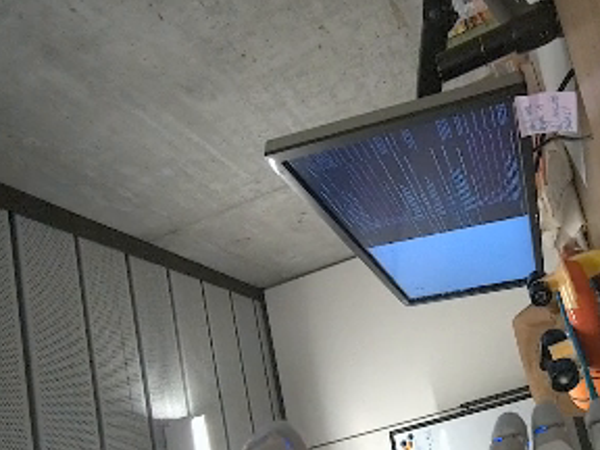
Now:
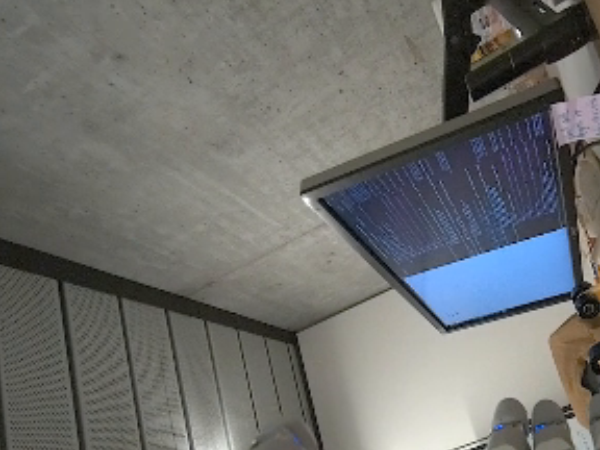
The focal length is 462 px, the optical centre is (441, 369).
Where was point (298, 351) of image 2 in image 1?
[265, 309]
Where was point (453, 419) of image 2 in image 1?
[414, 390]
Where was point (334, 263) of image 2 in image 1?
[305, 223]
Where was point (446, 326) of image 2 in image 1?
[410, 298]
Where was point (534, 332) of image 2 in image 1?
[497, 312]
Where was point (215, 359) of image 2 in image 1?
[177, 311]
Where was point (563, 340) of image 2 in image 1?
[527, 323]
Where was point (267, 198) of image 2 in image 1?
[238, 149]
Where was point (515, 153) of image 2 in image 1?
[479, 138]
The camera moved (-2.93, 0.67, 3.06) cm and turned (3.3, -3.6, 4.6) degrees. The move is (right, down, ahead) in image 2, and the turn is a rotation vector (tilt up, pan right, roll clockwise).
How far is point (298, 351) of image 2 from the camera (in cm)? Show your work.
Match in image 1: (265, 309)
Lens distortion: small
With the camera's turn undone = (265, 309) rotated by (-3.3, 3.6, -4.6) degrees = (295, 350)
Parallax in x = 295 - 298 = -3 px, too small to triangulate
Estimated depth ≈ 261.3 cm
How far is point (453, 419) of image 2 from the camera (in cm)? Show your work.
Match in image 1: (414, 390)
Lens distortion: small
With the camera's turn undone = (414, 390) rotated by (-3.3, 3.6, -4.6) degrees = (446, 418)
Parallax in x = 446 - 453 = -7 px, too small to triangulate
Estimated depth ≈ 228.8 cm
